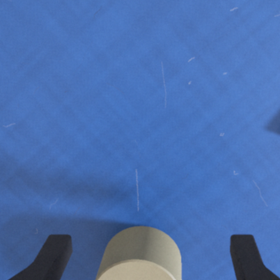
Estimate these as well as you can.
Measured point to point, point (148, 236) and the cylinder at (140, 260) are 1.9 cm apart.
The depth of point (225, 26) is 15.1 cm.
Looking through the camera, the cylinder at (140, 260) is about 15.2 cm away.
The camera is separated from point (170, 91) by 16.0 cm.
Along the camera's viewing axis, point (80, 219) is 18.1 cm out.
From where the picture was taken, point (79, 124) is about 16.8 cm away.
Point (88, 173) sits 17.4 cm from the camera.
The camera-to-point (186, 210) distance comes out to 17.5 cm.
